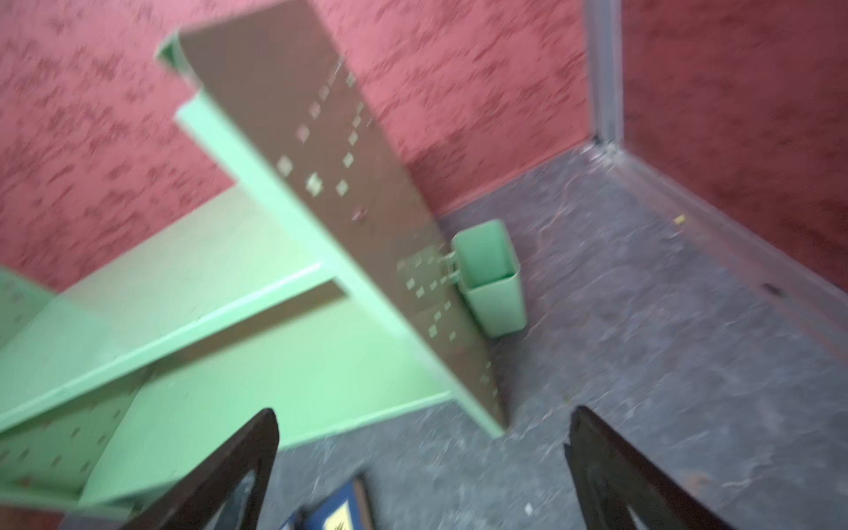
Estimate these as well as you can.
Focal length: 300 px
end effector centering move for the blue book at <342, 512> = Left 8.2 centimetres, down 27.5 centimetres
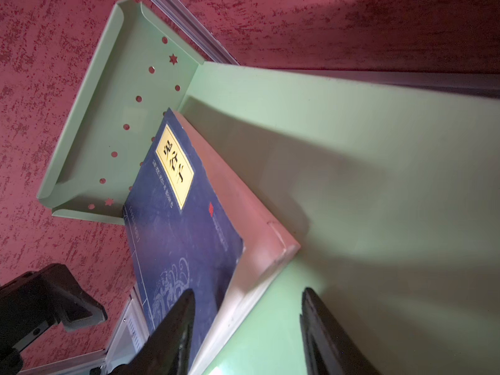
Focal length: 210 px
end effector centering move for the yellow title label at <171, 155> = Left 6.8 centimetres, up 2.4 centimetres
